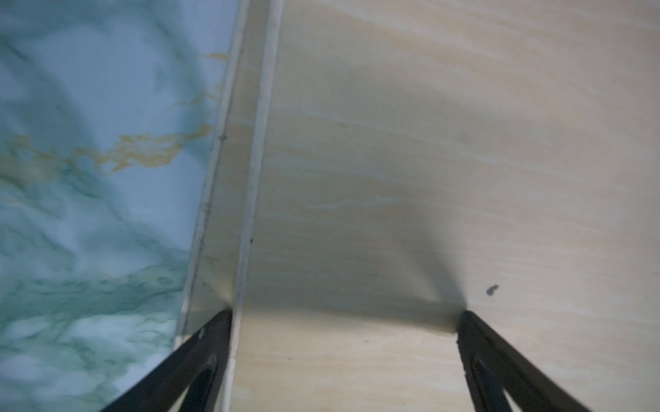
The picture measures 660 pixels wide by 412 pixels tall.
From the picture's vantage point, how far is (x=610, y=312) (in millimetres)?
123

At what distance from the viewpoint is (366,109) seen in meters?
0.077

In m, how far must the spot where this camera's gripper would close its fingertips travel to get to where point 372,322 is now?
0.019

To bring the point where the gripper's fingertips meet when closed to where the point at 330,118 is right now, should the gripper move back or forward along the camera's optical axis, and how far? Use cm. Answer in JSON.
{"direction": "back", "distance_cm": 1.8}

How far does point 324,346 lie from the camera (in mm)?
108

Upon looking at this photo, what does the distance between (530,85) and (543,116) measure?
0.50 inches

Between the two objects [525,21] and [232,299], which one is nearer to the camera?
[525,21]

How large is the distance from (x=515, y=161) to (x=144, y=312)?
0.159 m

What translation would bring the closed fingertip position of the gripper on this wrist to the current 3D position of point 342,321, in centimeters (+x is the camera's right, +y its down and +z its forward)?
(0.1, 0.4, 1.0)

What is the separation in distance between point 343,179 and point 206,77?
0.053 meters

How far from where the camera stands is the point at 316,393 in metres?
0.115

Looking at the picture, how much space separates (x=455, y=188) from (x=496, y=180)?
1.7 centimetres

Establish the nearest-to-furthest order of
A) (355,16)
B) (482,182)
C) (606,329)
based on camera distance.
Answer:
(355,16) < (482,182) < (606,329)

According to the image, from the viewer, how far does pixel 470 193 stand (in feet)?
0.296

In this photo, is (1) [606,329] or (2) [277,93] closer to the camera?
(2) [277,93]

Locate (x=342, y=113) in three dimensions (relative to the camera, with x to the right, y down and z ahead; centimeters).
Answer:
(0.1, -2.5, 7.7)

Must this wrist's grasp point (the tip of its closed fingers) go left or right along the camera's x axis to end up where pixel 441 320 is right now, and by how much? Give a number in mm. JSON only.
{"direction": "right", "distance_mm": 48}

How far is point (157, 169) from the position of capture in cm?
7.9

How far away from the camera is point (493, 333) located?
0.080 m

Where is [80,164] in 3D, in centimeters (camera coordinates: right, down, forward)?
(-8.4, -0.9, 7.5)

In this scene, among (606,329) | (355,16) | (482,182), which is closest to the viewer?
(355,16)

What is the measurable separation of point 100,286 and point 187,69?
0.085 metres

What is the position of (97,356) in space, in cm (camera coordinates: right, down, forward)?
(-10.5, 6.6, 10.0)

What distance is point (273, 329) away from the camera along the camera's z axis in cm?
10.1

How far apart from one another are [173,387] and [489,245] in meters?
0.120

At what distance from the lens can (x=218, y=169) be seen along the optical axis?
81 mm

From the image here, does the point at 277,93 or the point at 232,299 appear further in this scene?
the point at 232,299
